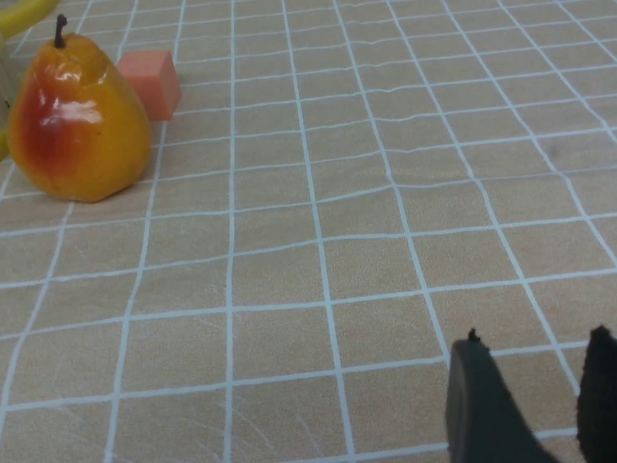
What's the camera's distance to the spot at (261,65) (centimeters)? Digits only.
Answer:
47.9
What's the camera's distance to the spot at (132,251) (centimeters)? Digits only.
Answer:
32.1
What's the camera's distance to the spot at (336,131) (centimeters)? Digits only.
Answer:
40.0
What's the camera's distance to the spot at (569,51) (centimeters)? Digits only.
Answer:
46.3
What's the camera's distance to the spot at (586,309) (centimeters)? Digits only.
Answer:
27.1
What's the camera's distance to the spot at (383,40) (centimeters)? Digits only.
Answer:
49.6
